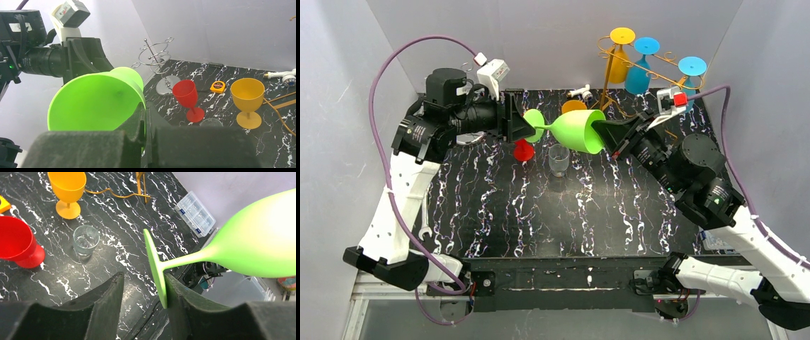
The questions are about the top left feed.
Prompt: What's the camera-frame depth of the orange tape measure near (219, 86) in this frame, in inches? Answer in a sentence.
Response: Relative to the camera, the orange tape measure near (219, 86) sits at a depth of 26 inches.

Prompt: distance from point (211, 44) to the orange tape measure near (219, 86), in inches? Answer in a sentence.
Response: Point (211, 44) and the orange tape measure near (219, 86) are 8 inches apart.

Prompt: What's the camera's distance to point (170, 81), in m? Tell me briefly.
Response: Along the camera's viewing axis, point (170, 81) is 0.83 meters out.

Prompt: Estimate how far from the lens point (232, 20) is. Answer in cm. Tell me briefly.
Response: The camera sees point (232, 20) at a depth of 59 centimeters.

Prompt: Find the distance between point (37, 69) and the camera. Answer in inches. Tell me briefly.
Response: Point (37, 69) has a depth from the camera of 11 inches.

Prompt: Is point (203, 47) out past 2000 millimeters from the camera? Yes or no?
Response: no

